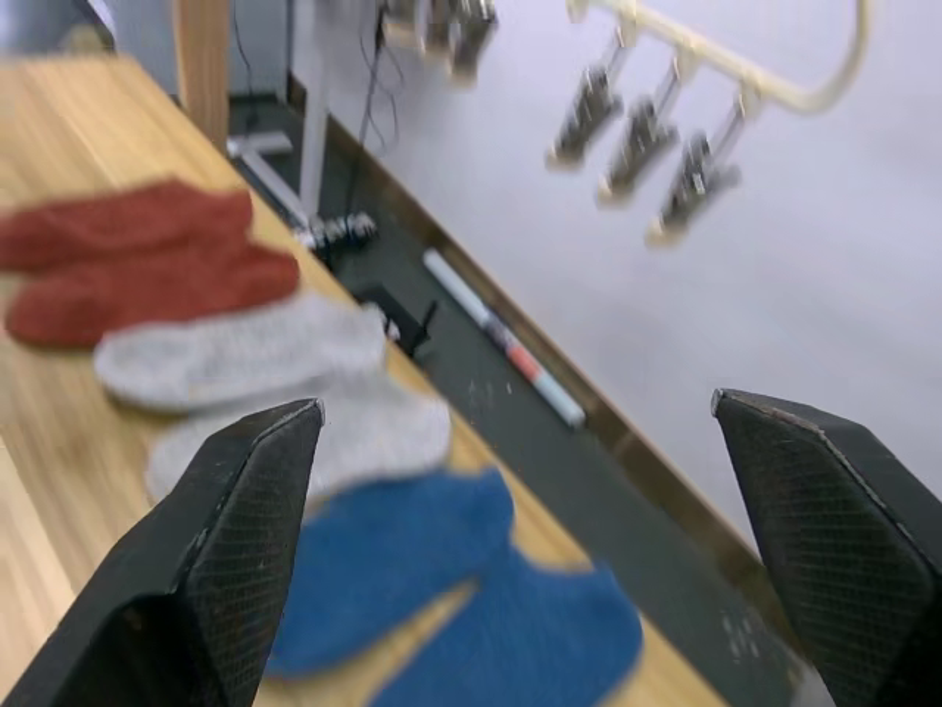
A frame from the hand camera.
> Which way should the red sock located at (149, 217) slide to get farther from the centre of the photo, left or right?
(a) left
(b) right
a
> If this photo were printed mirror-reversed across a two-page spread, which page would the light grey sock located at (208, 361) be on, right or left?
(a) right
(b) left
a
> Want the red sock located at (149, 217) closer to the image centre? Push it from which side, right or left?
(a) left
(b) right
a
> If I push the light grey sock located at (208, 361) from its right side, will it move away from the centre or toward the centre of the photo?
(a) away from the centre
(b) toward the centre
a
